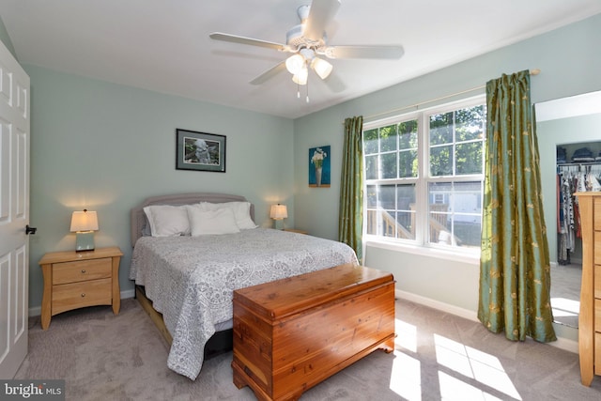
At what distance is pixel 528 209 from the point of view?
2359mm

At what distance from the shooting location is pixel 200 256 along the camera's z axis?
2.21 m

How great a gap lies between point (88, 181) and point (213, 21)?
7.60ft

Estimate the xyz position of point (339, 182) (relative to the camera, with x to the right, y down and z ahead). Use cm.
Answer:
(55, -25, 419)

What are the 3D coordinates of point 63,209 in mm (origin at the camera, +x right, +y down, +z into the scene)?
(-2539, 101, 3160)

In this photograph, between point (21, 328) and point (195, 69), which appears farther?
point (195, 69)

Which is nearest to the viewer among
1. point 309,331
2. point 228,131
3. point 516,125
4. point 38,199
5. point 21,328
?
point 309,331

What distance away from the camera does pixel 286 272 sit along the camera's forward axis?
2.23 m

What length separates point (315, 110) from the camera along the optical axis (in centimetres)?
450

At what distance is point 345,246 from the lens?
9.07ft

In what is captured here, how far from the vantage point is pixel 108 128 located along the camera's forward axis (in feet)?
11.2

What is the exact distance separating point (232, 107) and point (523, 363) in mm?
4251

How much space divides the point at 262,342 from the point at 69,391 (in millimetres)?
1255

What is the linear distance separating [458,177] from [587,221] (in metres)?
1.25

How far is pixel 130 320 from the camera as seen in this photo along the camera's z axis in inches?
111

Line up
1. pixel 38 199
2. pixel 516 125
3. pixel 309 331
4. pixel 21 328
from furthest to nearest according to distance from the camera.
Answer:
pixel 38 199, pixel 516 125, pixel 21 328, pixel 309 331

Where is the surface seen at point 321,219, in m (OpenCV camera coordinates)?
(0.32, 0.28, 4.48)

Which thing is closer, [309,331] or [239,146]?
[309,331]

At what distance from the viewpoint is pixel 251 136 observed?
456 cm

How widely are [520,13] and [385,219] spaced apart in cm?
231

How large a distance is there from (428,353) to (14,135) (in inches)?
128

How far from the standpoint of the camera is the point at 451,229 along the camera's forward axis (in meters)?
3.08

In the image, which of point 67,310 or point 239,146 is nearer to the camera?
point 67,310
